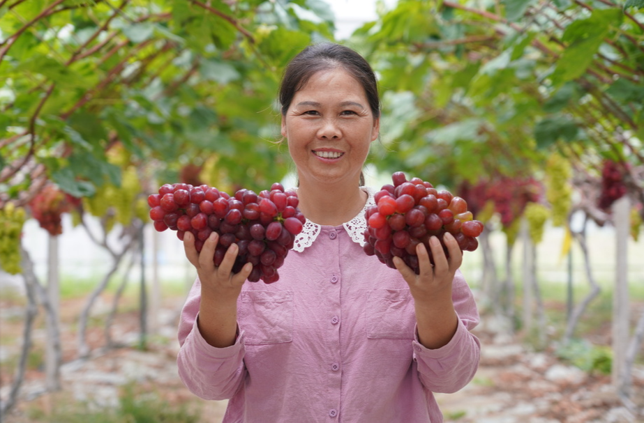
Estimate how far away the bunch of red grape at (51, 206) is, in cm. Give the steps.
Edge pixels: (74, 196), (50, 235)
True size: about 26.1 cm
Size in pixels = sqrt((74 - 50)^2 + (235 - 196)^2) = 46 px
Focal length: about 550 px
Distance from the camera = focal length * true size / size in pixels = 550 * 26.1 / 46 = 312.1 cm
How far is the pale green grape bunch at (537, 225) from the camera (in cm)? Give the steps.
Edge pixels: (545, 206), (533, 242)
True size: about 34.3 cm
Size in pixels = sqrt((545 - 533)^2 + (242 - 206)^2) = 38 px
Distance from the camera = focal length * true size / size in pixels = 550 * 34.3 / 38 = 496.4 cm
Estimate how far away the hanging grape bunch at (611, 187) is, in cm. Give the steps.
Edge pixels: (611, 160), (604, 210)
True size: about 31.7 cm
Size in pixels = sqrt((611 - 604)^2 + (210 - 160)^2) = 50 px
Distance from the camera = focal length * true size / size in pixels = 550 * 31.7 / 50 = 348.7 cm
